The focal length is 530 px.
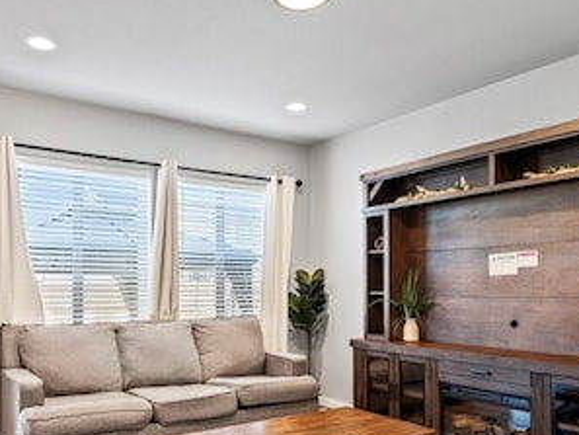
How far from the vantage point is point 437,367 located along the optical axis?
356cm

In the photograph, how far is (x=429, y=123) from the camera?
4.54 meters

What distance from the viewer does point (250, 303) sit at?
518cm

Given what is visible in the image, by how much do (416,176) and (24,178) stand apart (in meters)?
3.10

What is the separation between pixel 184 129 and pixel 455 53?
7.90ft

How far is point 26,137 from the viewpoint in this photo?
4.06 m

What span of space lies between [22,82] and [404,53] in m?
2.68

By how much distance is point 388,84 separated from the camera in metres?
4.07

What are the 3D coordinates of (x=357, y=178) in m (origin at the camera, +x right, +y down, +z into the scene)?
(0.63, -0.34, 5.17)

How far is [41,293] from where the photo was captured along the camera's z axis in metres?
4.00

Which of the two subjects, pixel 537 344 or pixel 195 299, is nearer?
pixel 537 344

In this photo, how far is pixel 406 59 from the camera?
12.0ft

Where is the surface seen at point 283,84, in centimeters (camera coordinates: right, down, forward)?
(-6, -94, 402)

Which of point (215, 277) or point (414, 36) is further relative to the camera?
point (215, 277)

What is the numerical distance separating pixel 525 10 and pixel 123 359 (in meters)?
3.46

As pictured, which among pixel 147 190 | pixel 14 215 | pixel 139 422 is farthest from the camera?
pixel 147 190

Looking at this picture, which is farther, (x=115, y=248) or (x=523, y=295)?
(x=115, y=248)

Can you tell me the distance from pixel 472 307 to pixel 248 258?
2195 millimetres

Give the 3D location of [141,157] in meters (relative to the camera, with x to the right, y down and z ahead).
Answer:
(-1.28, -0.50, 4.61)

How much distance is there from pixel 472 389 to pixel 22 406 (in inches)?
111

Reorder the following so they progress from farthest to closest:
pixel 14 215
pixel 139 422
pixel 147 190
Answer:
pixel 147 190 → pixel 14 215 → pixel 139 422

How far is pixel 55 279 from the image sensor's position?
13.4ft

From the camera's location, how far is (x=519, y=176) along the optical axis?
369 cm
